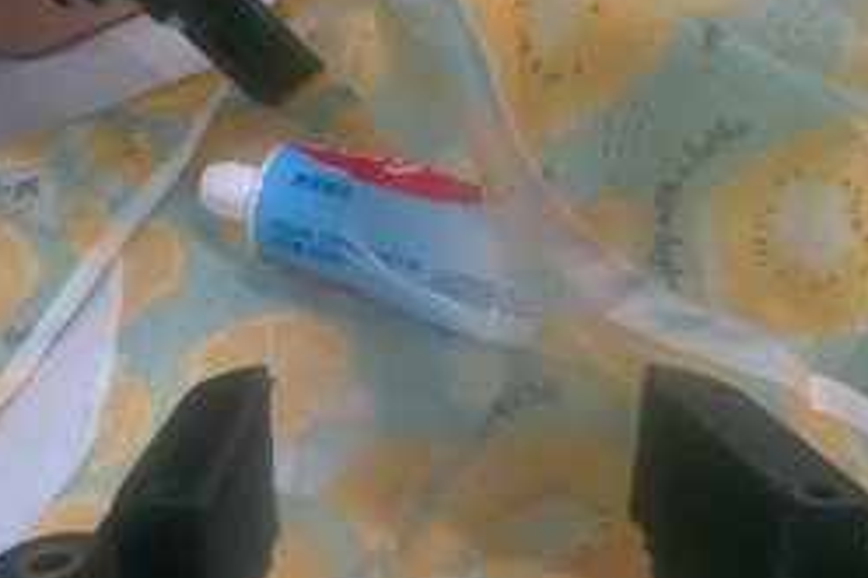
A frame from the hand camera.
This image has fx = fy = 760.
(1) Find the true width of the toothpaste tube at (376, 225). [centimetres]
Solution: approx. 3.5 centimetres
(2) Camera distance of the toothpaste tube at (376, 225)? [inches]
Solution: approx. 7.9 inches
